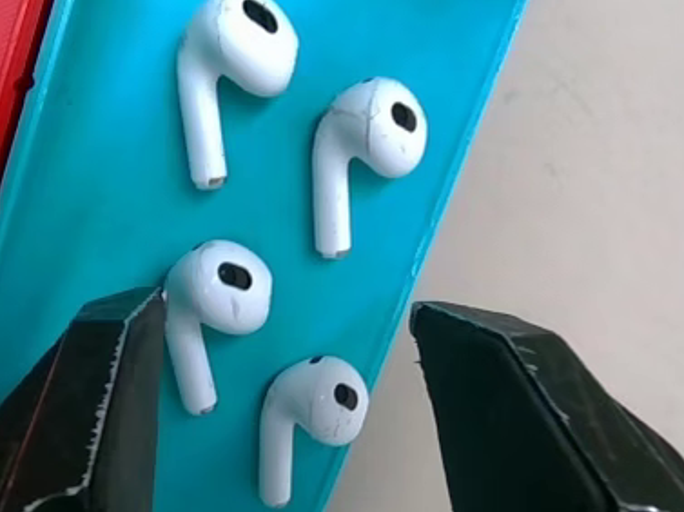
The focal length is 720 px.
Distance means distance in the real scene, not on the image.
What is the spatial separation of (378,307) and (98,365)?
0.226ft

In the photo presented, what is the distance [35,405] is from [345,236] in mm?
69

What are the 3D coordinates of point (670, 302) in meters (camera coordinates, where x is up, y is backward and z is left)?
(-0.010, -0.163, -0.069)

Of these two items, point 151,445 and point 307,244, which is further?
point 307,244

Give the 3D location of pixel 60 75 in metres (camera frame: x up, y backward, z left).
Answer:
(0.027, -0.101, 0.041)

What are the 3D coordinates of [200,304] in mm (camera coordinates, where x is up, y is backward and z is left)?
(-8, -110, 22)

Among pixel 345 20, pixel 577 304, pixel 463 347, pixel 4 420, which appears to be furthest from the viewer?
pixel 577 304

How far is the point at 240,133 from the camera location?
0.12m

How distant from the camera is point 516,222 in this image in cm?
14.5

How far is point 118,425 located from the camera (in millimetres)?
65

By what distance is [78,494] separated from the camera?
0.06m

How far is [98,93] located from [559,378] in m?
0.08

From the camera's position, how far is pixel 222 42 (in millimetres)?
104

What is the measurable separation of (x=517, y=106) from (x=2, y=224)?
9.5cm

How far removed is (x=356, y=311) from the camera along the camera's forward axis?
0.13 m

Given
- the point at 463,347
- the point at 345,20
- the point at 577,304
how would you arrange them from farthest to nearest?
the point at 577,304
the point at 345,20
the point at 463,347

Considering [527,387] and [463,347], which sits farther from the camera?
[463,347]

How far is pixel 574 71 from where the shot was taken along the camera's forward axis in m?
0.14

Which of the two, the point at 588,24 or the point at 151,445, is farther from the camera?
the point at 588,24

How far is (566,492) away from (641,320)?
102 mm

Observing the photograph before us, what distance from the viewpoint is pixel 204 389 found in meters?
0.12

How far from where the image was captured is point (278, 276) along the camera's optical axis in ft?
0.41

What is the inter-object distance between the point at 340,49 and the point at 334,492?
0.08 meters
